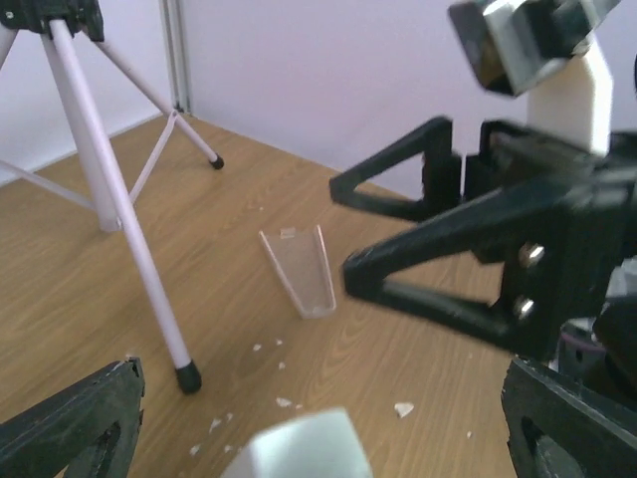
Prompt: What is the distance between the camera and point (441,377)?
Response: 382 millimeters.

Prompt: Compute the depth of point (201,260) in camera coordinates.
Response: 463 millimeters.

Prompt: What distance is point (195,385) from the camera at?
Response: 334 millimeters.

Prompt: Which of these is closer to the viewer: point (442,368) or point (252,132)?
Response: Point (442,368).

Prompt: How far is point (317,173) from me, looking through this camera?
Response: 631 millimeters.

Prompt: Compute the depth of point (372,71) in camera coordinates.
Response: 579 millimeters.

